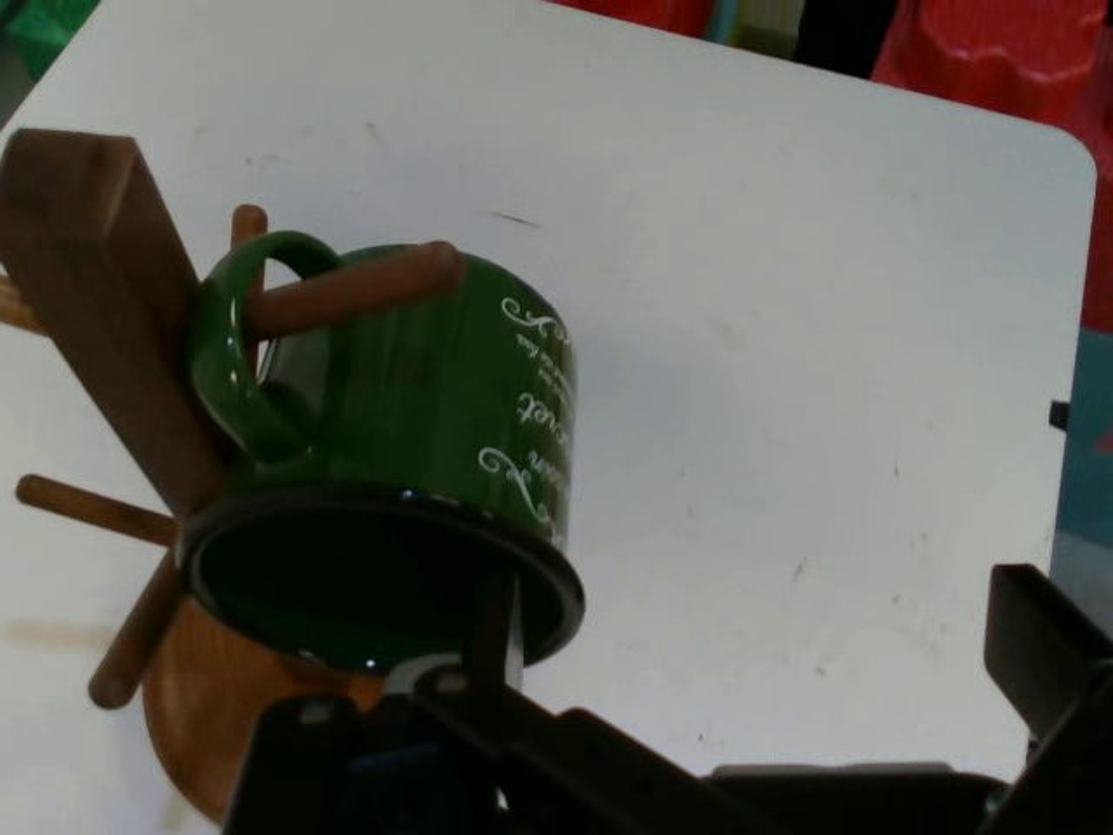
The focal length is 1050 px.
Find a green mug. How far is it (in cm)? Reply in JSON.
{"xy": [404, 434], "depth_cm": 21.8}
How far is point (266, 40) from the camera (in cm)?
64.4
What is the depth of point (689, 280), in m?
0.56
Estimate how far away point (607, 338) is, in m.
0.54
